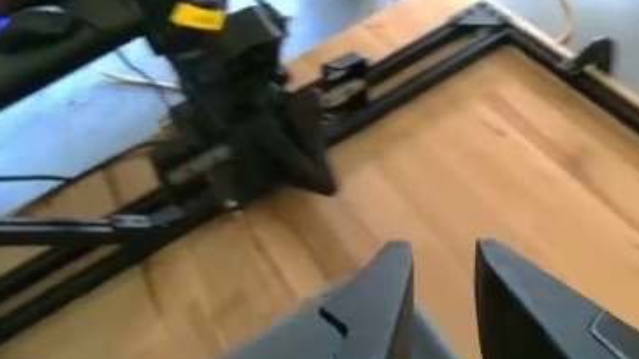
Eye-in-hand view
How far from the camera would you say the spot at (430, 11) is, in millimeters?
Close to 817mm.
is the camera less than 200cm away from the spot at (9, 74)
Yes.
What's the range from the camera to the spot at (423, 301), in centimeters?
I'd say 55.1cm.
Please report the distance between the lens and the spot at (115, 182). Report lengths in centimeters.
75.9cm from the camera.
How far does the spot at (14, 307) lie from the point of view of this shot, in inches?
Approximately 26.3in.
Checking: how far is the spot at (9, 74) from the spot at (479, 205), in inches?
They're about 26.7in apart.
